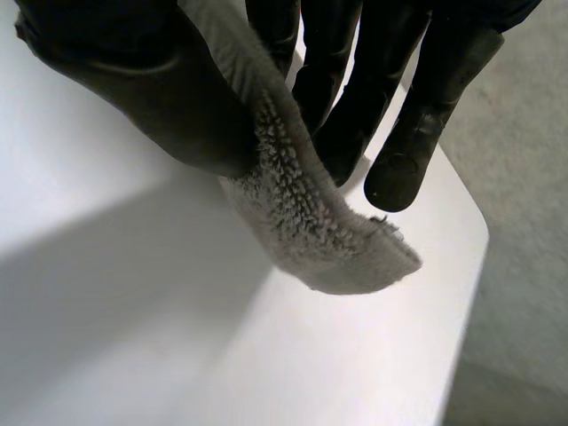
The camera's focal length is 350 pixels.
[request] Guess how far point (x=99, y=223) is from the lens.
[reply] 0.224 m
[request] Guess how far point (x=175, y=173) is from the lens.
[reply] 0.269 m
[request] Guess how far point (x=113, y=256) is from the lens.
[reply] 0.222 m
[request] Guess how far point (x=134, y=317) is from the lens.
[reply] 0.218 m
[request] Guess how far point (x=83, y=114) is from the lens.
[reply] 0.241 m
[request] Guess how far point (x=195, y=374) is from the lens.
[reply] 0.228 m
